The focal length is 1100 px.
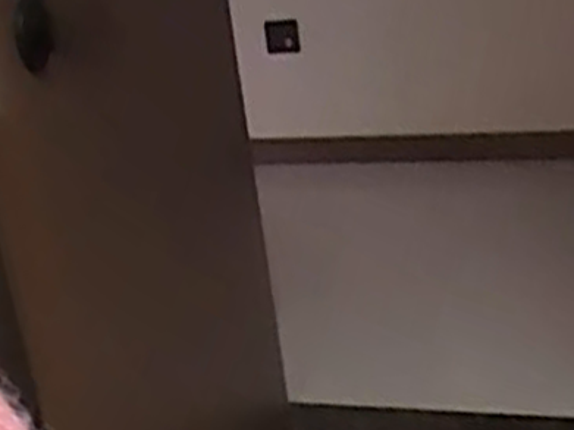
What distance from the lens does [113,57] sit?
1.52m

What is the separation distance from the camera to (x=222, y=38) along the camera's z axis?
58.94 inches

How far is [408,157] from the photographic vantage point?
2494mm

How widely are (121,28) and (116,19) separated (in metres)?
0.02

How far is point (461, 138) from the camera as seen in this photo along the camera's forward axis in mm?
2514

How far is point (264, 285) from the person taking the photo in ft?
5.37

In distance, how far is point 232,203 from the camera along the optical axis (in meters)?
1.59

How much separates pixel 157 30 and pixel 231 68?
11.6 centimetres

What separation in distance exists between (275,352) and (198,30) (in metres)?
0.49

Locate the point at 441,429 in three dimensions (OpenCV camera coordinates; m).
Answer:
(0.238, 0.332, 1.727)

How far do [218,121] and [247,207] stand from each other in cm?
13.8

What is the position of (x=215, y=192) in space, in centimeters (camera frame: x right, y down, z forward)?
(-10.4, -3.2, 158.3)

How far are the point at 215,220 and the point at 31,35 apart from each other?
2.820 ft

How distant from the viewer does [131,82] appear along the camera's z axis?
1.56 metres

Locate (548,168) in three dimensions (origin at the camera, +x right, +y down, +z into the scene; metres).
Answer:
(0.559, -0.102, 2.385)

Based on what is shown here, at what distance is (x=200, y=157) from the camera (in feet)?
5.17

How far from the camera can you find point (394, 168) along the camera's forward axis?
2.54m

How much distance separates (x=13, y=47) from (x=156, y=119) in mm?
859
